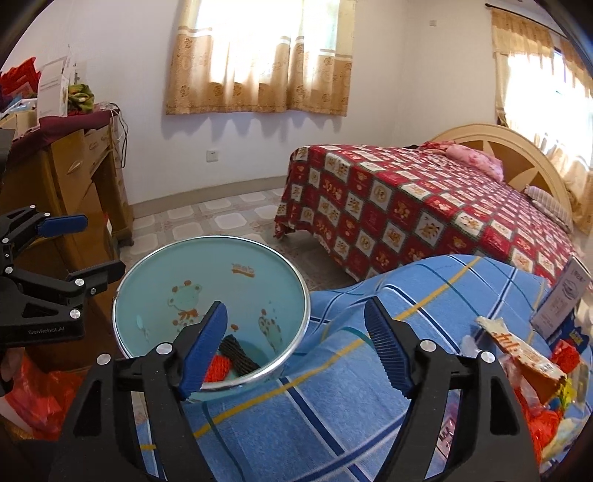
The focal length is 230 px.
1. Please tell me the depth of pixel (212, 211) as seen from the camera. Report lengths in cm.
154.7 cm
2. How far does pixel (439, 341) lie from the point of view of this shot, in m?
0.178 m
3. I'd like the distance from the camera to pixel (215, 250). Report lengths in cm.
31.5 cm
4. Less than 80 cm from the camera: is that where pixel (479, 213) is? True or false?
True
